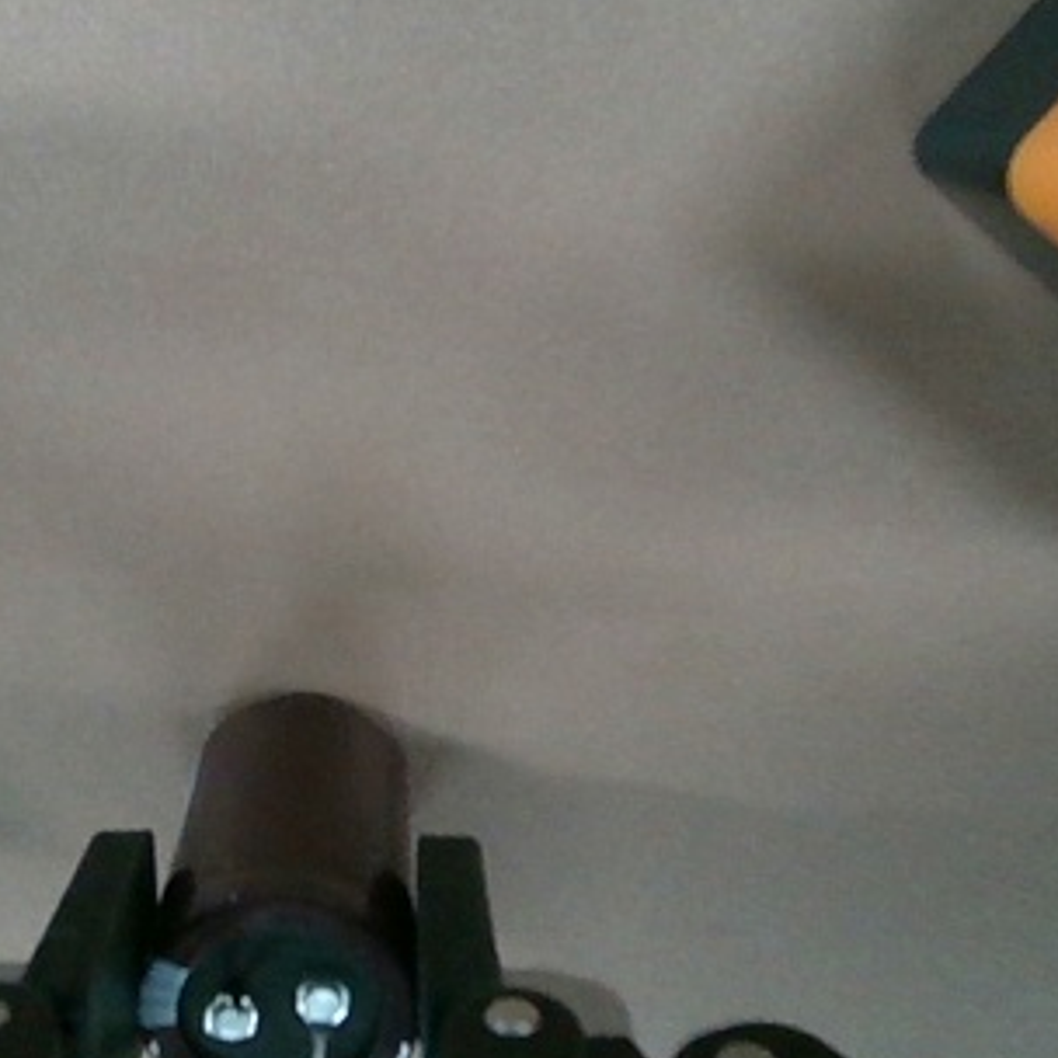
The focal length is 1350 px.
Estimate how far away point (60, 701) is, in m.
0.183
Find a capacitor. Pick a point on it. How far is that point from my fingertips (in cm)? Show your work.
Where the fingertips would meet: at (281, 963), depth ≈ 16.4 cm
Capacitor: at (280, 979), depth ≈ 13.8 cm
Ahead = object depth - fingertip depth = 13.8 - 16.4 = -2.6 cm
Right of the fingertips ≈ 0.2 cm
Down from the fingertips ≈ -0.8 cm
Total distance = √(ahead² + right² + down²) = √((-2.6)² + 0.2² + (-0.8)²) = 2.7 cm
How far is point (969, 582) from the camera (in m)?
0.170
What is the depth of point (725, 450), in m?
0.167
